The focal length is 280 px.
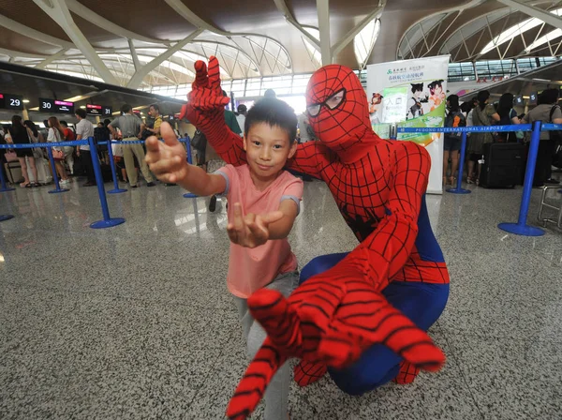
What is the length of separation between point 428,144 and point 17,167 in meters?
11.5

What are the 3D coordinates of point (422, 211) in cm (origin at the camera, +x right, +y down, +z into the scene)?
(56, 1, 110)

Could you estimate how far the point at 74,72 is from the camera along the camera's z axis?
39062mm

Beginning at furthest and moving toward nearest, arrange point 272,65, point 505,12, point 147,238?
point 272,65 → point 505,12 → point 147,238

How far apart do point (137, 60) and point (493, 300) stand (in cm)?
2151

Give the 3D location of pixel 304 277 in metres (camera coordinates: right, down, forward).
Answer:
(0.11, 0.30, 1.26)

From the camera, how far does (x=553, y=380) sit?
1179 mm

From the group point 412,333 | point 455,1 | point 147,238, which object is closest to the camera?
point 412,333

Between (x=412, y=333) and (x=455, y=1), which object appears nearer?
(x=412, y=333)

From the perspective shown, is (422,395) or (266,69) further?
(266,69)

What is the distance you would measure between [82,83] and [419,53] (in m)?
29.9

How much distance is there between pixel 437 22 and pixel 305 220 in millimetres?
26523

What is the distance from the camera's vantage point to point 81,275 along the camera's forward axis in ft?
7.58

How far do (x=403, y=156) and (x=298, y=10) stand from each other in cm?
1923

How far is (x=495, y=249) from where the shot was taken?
2590 mm

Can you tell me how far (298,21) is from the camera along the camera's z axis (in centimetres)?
1819

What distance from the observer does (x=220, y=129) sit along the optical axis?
3.92 ft

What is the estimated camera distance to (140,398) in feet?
3.74

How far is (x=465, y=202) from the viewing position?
14.7 feet

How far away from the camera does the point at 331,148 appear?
1088 millimetres

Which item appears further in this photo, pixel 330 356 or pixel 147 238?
pixel 147 238

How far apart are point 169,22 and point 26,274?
743 inches

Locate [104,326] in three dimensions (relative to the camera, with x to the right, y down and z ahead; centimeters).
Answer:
(-102, 67, 162)
